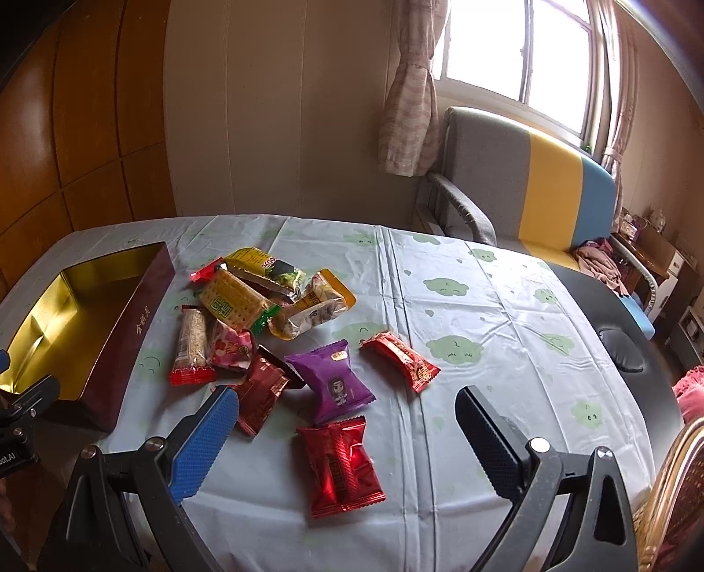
please estimate depth for point (x=526, y=408)
Round it. Answer: Approx. 0.21 meters.
Now determine: the shiny red packet at pixel (x=341, y=467) or the purple packet at pixel (x=337, y=381), which is farther from the camera? Answer: The purple packet.
The long bar at pixel (x=192, y=339) or the cracker pack at pixel (x=233, y=299), which one's closer? Answer: The long bar.
I'd like the distance from the camera to point (x=295, y=119). Round it. Answer: Approx. 1.04 meters.
For this image, determine the depth of point (x=263, y=218). Round it. Answer: Approx. 0.49 meters.
What's the 3D distance the cracker pack at pixel (x=233, y=299) to the shiny red packet at pixel (x=341, y=467)? Round it. Answer: Approx. 0.19 meters.
How far is point (x=215, y=423) from me, looking through this camera? Round it. Answer: Approx. 0.08 meters.
